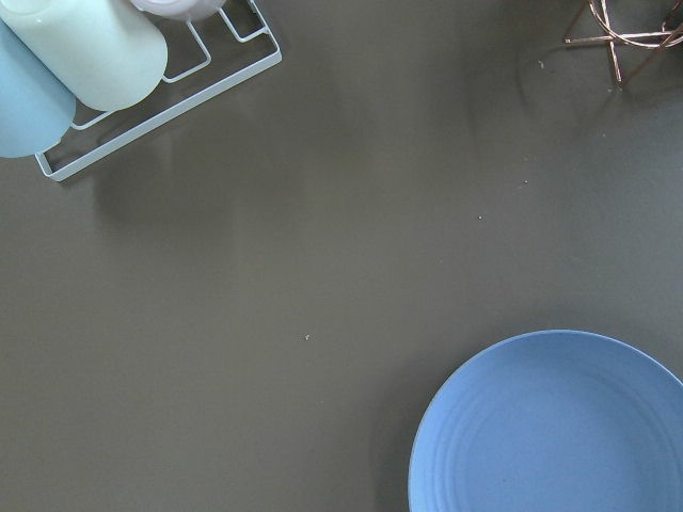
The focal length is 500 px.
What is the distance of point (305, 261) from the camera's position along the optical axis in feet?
1.344

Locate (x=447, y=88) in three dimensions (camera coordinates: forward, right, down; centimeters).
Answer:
(42.8, 9.1, -14.7)

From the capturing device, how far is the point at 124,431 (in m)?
0.394

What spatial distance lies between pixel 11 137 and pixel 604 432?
0.473 m

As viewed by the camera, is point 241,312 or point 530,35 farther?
point 530,35

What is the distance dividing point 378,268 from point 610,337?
0.191 m

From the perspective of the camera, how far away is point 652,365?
0.364 metres

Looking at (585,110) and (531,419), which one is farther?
(585,110)

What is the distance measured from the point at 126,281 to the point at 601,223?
39.3cm

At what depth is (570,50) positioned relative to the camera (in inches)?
16.84

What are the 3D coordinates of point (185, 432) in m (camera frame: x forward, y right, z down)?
(0.392, -0.124, 0.137)

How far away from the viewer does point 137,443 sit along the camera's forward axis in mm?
392

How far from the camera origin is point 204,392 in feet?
1.301

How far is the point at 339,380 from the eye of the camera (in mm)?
393

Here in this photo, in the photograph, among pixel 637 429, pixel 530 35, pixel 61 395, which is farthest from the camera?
pixel 530 35

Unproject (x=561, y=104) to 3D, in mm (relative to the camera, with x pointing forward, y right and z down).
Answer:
(421, 186, -132)

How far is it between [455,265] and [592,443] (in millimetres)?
169

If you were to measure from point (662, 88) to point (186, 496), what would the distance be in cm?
51.4

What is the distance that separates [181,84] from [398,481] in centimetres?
37.8

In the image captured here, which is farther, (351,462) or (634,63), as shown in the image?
(634,63)

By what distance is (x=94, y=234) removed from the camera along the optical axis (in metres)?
0.422

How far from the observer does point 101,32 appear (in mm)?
301

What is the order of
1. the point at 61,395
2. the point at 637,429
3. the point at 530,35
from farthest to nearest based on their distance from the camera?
1. the point at 530,35
2. the point at 61,395
3. the point at 637,429
